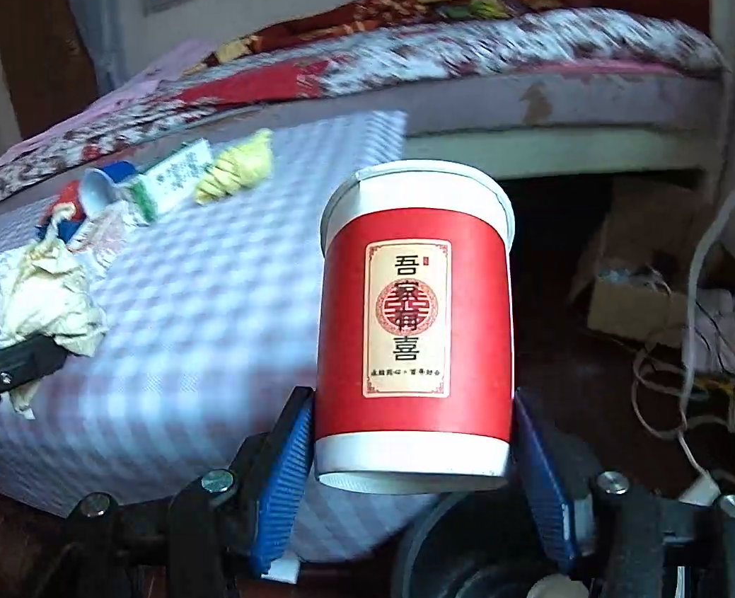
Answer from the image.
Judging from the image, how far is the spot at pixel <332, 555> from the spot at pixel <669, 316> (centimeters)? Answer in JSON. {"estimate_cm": 67.1}
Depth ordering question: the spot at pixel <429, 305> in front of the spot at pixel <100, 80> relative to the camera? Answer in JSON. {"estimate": true}
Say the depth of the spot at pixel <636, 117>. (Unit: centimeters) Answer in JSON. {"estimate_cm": 64.5}
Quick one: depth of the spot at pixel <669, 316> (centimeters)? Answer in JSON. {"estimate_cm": 64.2}
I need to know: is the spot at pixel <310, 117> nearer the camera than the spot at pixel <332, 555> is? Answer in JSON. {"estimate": false}
